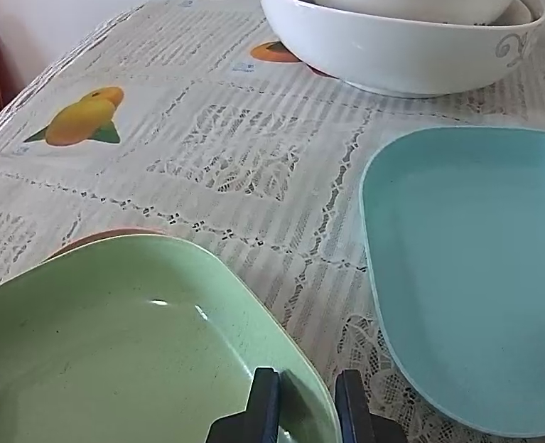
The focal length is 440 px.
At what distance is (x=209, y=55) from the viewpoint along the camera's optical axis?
32.5 cm

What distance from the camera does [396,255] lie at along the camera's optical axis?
0.179 metres

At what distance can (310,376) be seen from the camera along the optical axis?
11.0 cm

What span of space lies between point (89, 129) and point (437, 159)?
8.64 inches

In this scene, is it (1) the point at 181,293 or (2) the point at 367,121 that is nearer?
(1) the point at 181,293

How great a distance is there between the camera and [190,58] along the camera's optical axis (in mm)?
327

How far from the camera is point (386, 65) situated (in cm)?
22.6

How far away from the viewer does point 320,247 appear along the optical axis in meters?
0.192

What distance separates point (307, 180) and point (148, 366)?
0.387 feet

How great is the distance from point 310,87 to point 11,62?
559 millimetres

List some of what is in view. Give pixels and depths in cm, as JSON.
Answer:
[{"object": "back stand stacked white bowls", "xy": [398, 36], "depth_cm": 20.3}, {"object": "pale green plate", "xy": [100, 356], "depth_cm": 15.4}, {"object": "light blue plate", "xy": [519, 271], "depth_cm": 16.9}]

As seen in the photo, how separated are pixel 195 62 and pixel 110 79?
70 mm

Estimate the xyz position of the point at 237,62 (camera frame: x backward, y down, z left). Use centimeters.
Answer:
(-31.3, -11.9, 2.7)

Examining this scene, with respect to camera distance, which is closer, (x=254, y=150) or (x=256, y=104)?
(x=254, y=150)

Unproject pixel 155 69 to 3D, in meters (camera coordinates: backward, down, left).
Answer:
(-0.321, -0.120, 0.092)

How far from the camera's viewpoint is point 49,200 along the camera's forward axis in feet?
0.763

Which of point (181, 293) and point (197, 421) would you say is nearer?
point (197, 421)

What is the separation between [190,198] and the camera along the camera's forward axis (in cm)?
21.9
